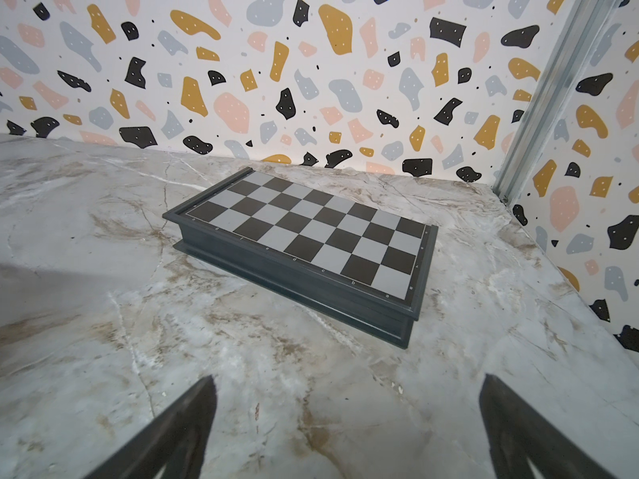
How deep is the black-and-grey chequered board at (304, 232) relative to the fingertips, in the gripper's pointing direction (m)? About 0.175 meters along the axis.
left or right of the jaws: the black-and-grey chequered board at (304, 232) Left, that's it.
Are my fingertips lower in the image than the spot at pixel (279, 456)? No.
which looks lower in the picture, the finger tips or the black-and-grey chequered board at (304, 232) In the picture, the finger tips appear lower than the black-and-grey chequered board at (304, 232).
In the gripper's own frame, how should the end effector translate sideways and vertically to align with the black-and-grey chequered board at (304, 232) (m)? Move 0.047 meters left and 0.024 meters down.
